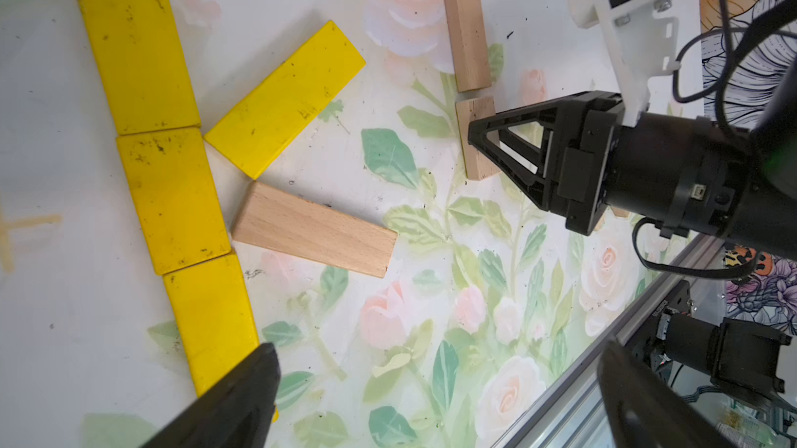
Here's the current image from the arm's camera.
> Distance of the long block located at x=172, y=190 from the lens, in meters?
0.148 m
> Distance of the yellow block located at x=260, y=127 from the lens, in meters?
0.167 m
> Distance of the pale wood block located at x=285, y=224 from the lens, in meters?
0.176 m
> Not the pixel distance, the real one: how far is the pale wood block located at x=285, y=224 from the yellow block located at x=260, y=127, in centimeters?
4.9 cm
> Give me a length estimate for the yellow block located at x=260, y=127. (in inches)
3.5 in
